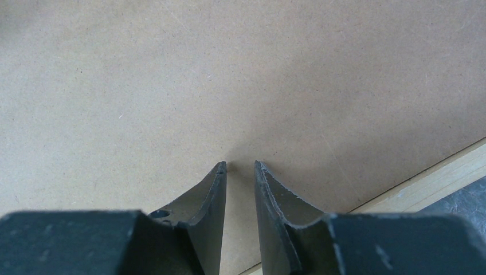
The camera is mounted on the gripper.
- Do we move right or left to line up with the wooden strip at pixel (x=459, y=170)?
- right
